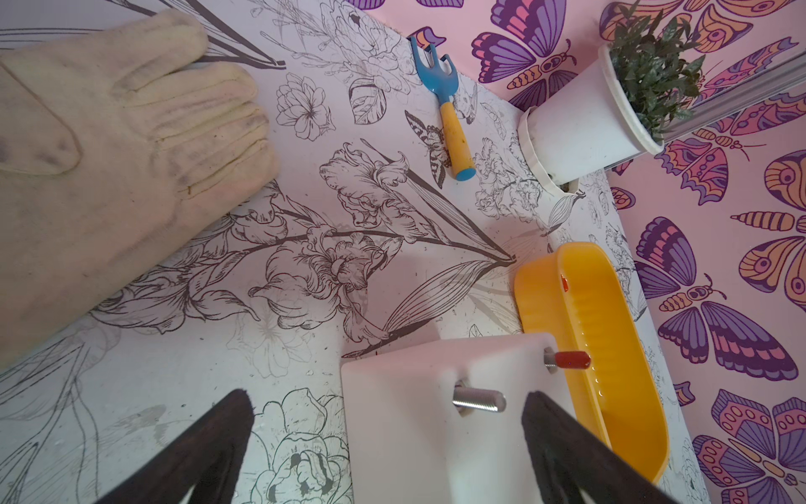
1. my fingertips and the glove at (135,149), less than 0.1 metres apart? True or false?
False
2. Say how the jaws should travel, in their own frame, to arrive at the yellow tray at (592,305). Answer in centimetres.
Right by 29.3 centimetres; down by 16.5 centimetres; forward by 26.4 centimetres
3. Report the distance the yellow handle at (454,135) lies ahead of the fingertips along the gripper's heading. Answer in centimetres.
31.3 centimetres
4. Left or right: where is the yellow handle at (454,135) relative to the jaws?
Right
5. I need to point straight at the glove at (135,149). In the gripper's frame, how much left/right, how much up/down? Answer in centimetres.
Left by 15.6 centimetres; up by 6.0 centimetres
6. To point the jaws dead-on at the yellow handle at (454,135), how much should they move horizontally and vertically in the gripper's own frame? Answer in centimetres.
Right by 8.2 centimetres; up by 4.6 centimetres
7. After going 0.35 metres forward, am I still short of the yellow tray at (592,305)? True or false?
False
